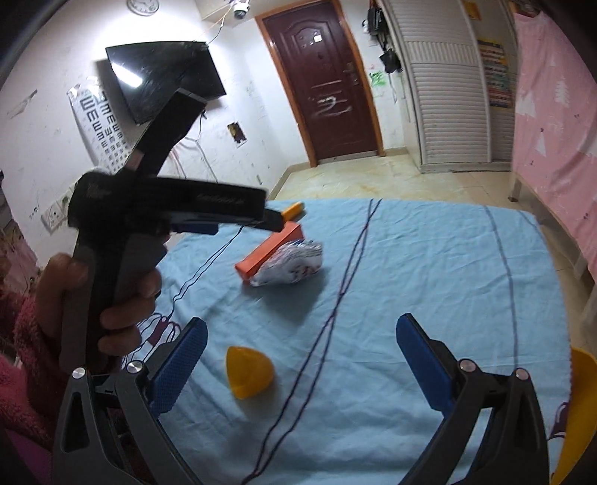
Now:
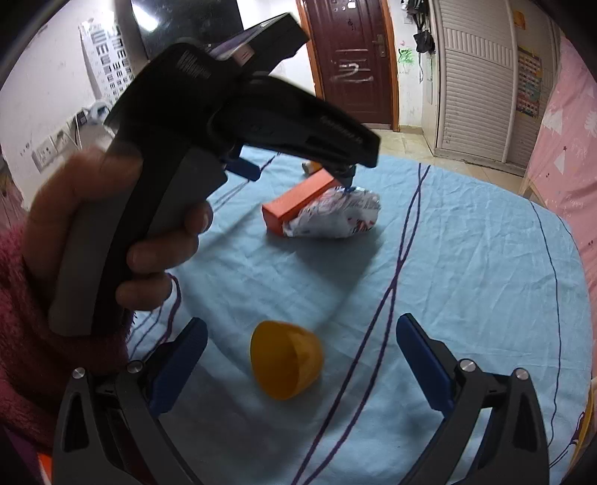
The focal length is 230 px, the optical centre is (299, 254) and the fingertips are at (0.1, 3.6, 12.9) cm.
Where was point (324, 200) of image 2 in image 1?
[273, 256]
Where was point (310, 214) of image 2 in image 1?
[264, 269]
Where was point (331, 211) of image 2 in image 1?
[275, 266]
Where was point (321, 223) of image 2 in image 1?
[273, 275]
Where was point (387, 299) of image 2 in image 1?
[327, 326]
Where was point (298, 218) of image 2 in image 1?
[258, 272]
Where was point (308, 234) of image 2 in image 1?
[267, 283]
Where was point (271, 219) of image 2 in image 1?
[242, 274]
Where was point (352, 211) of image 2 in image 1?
[295, 262]
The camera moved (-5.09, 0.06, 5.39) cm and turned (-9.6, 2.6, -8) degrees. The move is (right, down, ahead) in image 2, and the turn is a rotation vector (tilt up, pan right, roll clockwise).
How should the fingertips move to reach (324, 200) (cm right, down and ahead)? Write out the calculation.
In image 1: (273, 256)
Lens distortion: small
Corrected for the turn = (273, 256) rotated by (9.6, -2.6, 8) degrees = (265, 213)
Disparity in x = 265 - 324 = -59 px
Pixels from centre = 265 - 299 = -34 px
Depth = (focal length · move right - pixels from centre · move ahead) / disparity = (230 · (-5.09) - (-34) · 5.39) / (-59) = (-1170.7 - (-183.26)) / (-59) = -987.44 / (-59) = 16.7 cm
Right of the camera = (x - centre x) · depth / focal length = (324 - 299) · 16.7 / 230 = 1.8 cm
Down from the camera = (y - centre y) · depth / focal length = (200 - 254) · 16.7 / 230 = -3.9 cm
From the fingertips = (right, down, depth) - fingertips = (1.8, -3.9, 16.7) - (0.1, 3.6, 12.9) = (1.7, -7.5, 3.8) cm
Between the fingers? no
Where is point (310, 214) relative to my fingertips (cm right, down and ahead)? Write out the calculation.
In image 1: (264, 269)
Lens distortion: small
Corrected for the turn = (264, 269) rotated by (9.6, -2.6, 8) degrees = (254, 225)
Disparity in x = 254 - 310 = -56 px
Pixels from centre = 254 - 299 = -45 px
Depth = (focal length · move right - pixels from centre · move ahead) / disparity = (230 · (-5.09) - (-45) · 5.39) / (-56) = (-1170.7 - (-242.55)) / (-56) = -928.15 / (-56) = 16.6 cm
Right of the camera = (x - centre x) · depth / focal length = (310 - 299) · 16.6 / 230 = 0.8 cm
Down from the camera = (y - centre y) · depth / focal length = (214 - 254) · 16.6 / 230 = -2.9 cm
From the fingertips = (right, down, depth) - fingertips = (0.8, -2.9, 16.6) - (0.1, 3.6, 12.9) = (0.7, -6.5, 3.7) cm
Between the fingers? no
